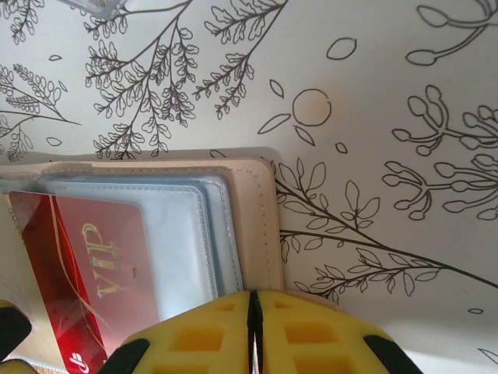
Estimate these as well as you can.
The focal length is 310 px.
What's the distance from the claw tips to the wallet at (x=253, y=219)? 30 millimetres
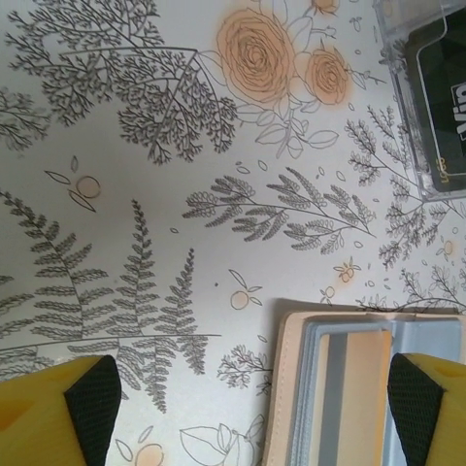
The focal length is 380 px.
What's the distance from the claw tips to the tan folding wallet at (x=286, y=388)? 76 millimetres
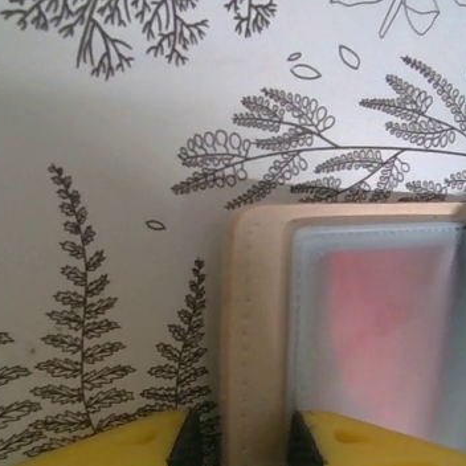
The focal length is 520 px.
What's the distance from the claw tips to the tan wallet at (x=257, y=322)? 20 millimetres
